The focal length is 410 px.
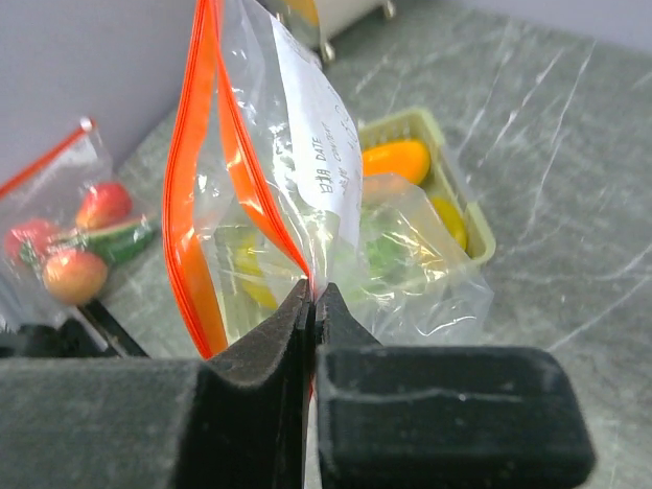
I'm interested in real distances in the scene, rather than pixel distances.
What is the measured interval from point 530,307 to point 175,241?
0.411 meters

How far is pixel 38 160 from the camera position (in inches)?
24.81

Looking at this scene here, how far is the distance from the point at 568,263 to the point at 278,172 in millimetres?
415

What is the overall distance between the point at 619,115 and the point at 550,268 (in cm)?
22.6

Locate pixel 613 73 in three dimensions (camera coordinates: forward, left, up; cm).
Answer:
(52.2, -37.7, 22.4)

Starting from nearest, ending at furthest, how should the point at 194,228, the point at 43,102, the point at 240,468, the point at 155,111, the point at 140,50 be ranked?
the point at 240,468 → the point at 194,228 → the point at 43,102 → the point at 140,50 → the point at 155,111

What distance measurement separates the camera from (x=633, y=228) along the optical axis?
442 mm

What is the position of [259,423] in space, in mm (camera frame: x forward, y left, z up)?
(51, 8, -22)

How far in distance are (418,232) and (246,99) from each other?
0.316 metres

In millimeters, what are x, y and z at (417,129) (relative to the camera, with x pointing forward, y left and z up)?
(499, -112, 142)

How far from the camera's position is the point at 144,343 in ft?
1.798

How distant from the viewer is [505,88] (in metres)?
0.558

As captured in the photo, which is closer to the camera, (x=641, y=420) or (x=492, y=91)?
(x=641, y=420)

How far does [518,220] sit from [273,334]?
1.484ft

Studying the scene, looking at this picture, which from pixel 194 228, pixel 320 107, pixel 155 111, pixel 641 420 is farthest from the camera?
pixel 155 111

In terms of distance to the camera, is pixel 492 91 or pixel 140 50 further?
pixel 140 50

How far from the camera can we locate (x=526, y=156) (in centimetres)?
50.9

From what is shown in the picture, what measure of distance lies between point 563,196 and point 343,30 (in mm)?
448

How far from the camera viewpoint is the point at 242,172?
14.4cm

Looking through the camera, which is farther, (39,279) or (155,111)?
(155,111)

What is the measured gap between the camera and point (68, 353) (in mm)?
489

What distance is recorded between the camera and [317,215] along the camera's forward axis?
0.145 metres

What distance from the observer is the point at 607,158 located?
18.93 inches
